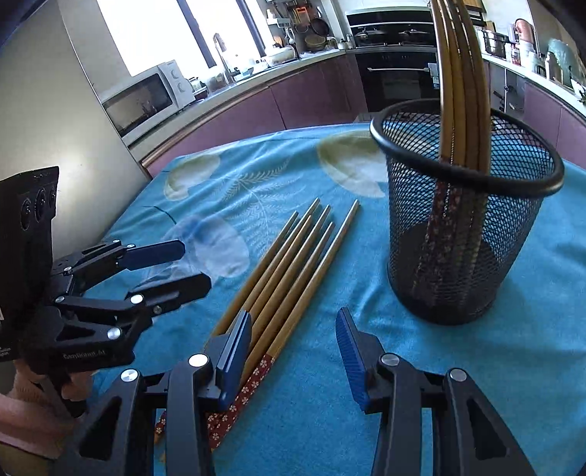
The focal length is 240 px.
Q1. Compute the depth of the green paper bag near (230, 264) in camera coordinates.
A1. No green paper bag in view, so I can't say.

Q2. Point to any counter, then give the depth in centimetres.
A2. (250, 86), 86.0 cm

Q3. Let me check the distance from the surface at (206, 259) to the surface at (344, 342).
A3. It comes to 15.6 cm.

Q4. The surface at (426, 82) is how far from the camera?
A4. 157.3 cm.

